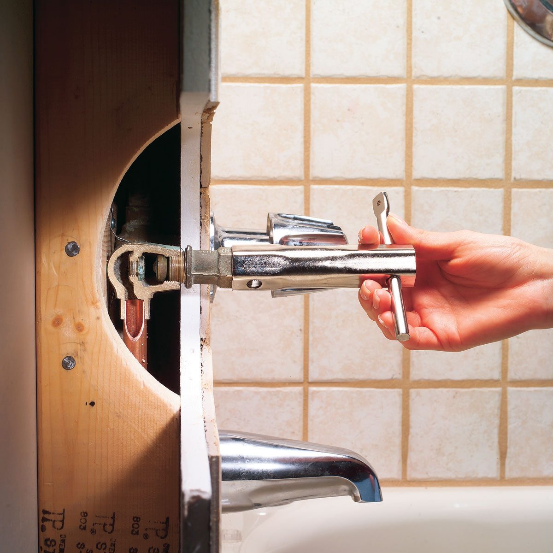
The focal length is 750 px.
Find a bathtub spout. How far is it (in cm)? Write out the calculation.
Position in the image: (290, 472)
Edge pixels: (222, 467), (377, 478)
Span in the image = √((377 - 222)² + (478 - 467)²) = 155 px
True span ≈ 11.9 cm
Distance = focal length · true span / span in the image = 750 · 11.9 / 155 = 57.6 cm
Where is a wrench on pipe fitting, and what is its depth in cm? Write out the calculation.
Position in the image: (393, 279)
Edge pixels: (379, 194), (403, 341)
Span in the image = √((403 - 379)² + (341 - 194)²) = 149 px
True span ≈ 11.0 cm
Distance = focal length · true span / span in the image = 750 · 11.0 / 149 = 55.4 cm
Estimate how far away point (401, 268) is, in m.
0.533
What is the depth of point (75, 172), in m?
0.502
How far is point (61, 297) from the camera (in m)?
0.505
